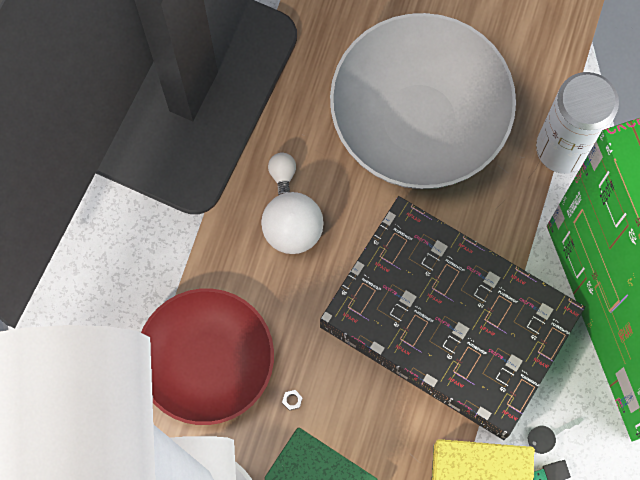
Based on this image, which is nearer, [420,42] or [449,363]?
[449,363]

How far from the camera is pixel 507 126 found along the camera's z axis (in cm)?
128.8

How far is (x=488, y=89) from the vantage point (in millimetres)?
1327

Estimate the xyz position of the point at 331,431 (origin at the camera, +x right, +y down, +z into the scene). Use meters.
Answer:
(0.010, 0.173, 1.271)

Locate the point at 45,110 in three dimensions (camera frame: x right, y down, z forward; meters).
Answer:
(-0.197, -0.093, 1.009)

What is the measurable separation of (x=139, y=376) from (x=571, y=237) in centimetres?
66.5

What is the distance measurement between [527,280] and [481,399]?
0.380 ft

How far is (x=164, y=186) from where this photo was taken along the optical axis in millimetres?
1320

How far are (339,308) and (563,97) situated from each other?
26.9cm

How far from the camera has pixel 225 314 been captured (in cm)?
128.9

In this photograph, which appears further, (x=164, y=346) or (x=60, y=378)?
(x=164, y=346)

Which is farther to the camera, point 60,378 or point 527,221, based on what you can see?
point 527,221

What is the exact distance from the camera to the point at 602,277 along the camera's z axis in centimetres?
118.6

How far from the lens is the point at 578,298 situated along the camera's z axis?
128.9 cm

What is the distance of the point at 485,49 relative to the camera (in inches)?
51.69

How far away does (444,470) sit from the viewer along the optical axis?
1230 mm

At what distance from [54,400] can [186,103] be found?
690 millimetres
